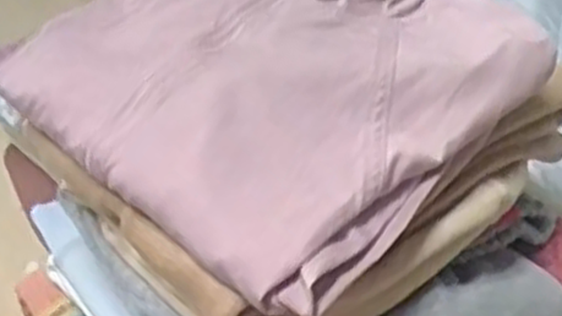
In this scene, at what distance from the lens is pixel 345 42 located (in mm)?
519

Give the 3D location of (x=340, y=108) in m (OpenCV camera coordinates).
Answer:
(0.034, -0.028, 0.482)

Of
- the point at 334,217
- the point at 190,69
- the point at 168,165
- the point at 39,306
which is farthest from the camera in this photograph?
the point at 39,306

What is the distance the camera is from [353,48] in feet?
1.680

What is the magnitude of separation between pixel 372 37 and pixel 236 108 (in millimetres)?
94

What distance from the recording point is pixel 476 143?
0.503 metres

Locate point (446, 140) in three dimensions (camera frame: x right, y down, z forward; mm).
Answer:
(93, -10, 482)

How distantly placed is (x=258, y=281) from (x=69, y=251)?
26.1cm

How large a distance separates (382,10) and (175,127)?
0.514 feet

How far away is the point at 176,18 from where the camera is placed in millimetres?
587

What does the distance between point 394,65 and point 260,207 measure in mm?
117

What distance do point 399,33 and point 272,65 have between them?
80 mm

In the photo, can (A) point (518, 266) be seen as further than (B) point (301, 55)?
Yes

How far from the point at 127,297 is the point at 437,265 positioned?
0.210 metres

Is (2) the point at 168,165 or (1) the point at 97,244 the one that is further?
(1) the point at 97,244

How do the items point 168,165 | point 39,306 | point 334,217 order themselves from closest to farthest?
1. point 334,217
2. point 168,165
3. point 39,306

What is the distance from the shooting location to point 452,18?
52.4cm

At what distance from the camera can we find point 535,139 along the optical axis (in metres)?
0.559

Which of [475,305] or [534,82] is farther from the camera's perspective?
[475,305]

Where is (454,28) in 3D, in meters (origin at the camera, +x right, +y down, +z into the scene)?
(0.105, -0.078, 0.513)

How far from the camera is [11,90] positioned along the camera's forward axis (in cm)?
60.7

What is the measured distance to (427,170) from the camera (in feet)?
1.585

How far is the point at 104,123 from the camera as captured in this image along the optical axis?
52.4 centimetres
